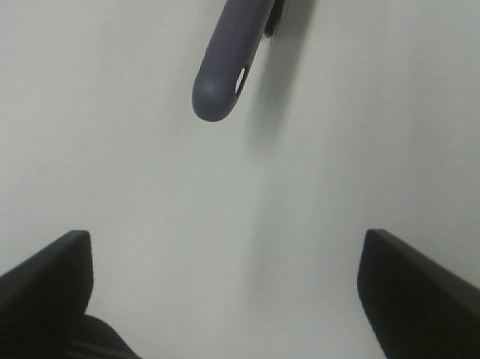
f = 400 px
Q1. To reach the brush handle at pixel column 230, row 53, how far do I go left or right, up or down, forward or back?
A1. Right by 0.01 m; up by 0.04 m; forward by 0.14 m.

